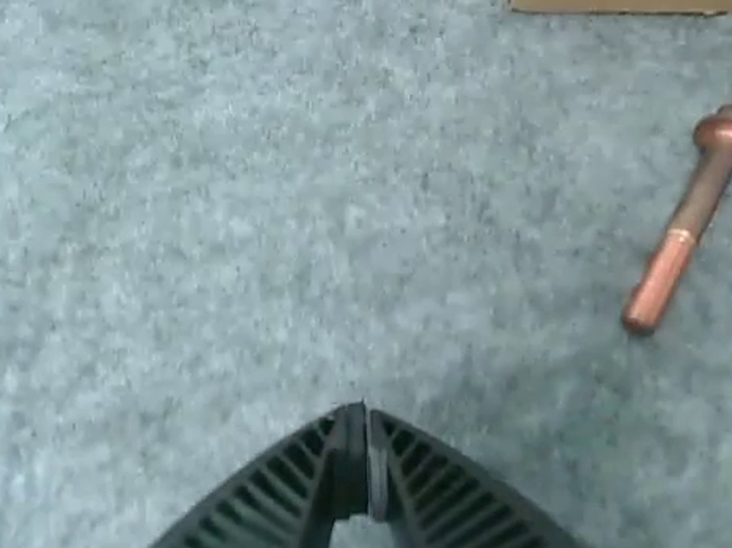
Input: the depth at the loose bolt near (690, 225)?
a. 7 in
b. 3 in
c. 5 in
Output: a
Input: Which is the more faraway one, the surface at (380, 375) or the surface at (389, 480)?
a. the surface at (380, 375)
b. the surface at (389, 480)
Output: a
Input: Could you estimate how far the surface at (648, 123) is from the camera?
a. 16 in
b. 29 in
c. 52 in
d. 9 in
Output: d
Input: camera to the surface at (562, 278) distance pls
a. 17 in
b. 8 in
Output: b
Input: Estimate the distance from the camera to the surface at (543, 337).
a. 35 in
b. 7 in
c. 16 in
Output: b
